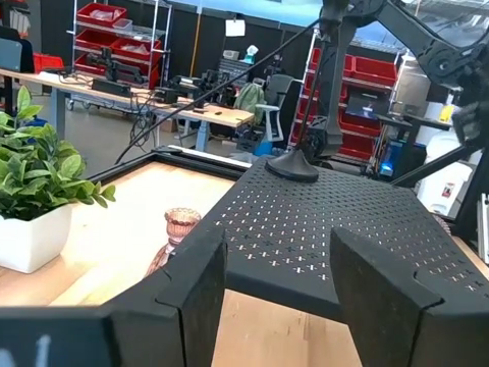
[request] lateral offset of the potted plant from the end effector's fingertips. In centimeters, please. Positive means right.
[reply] -22.4
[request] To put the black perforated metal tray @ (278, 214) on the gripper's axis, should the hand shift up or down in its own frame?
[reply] down
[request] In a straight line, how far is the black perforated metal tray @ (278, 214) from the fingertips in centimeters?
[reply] 17.4
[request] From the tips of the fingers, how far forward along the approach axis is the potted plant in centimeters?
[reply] 18.4
